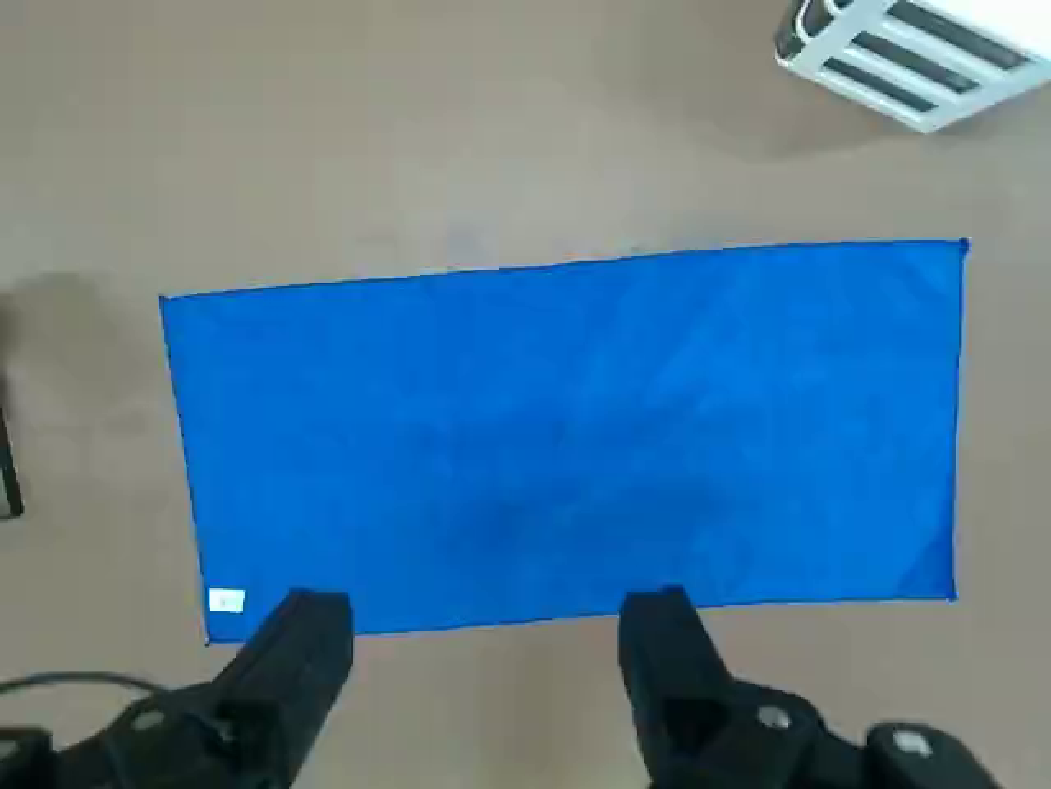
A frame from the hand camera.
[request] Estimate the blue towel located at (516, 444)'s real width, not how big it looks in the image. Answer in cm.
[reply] approximately 33.7 centimetres
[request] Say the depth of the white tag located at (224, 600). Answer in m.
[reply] approximately 0.630 metres
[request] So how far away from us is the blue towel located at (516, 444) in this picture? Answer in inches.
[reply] approximately 23.7 inches
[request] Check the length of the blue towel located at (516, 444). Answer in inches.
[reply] approximately 28.9 inches
